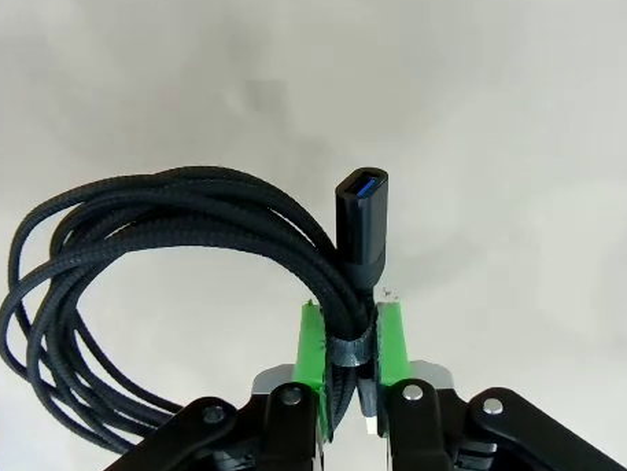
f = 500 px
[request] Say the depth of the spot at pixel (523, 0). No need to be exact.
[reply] Approximately 18 centimeters.
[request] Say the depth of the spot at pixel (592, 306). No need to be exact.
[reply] Approximately 25 centimeters.
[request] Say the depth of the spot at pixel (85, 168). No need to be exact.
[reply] Approximately 24 centimeters.
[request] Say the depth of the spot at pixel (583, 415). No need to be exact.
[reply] Approximately 29 centimeters.
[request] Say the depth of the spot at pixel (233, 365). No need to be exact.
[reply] Approximately 28 centimeters.
